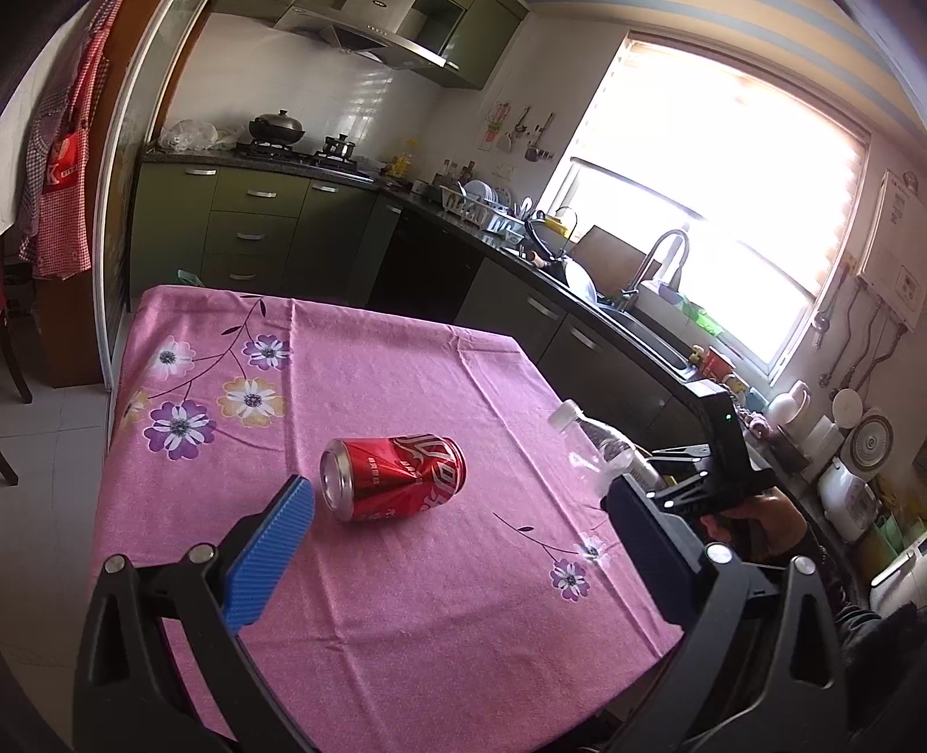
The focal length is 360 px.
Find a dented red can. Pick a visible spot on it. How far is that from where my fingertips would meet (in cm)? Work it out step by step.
Where the fingertips would meet: pixel (459, 473), depth: about 13.1 cm
Dented red can: pixel (394, 476), depth: about 24.9 cm
Ahead = object depth - fingertip depth = 24.9 - 13.1 = 11.8 cm
Right of the fingertips: about -4.7 cm
Down from the fingertips: about 3.5 cm
Total distance = sqrt(ahead^2 + right^2 + down^2) = sqrt(11.8^2 + (-4.7)^2 + 3.5^2) = 13.2 cm
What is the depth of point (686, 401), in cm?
81.2
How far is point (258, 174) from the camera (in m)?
1.24
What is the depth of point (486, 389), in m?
0.53
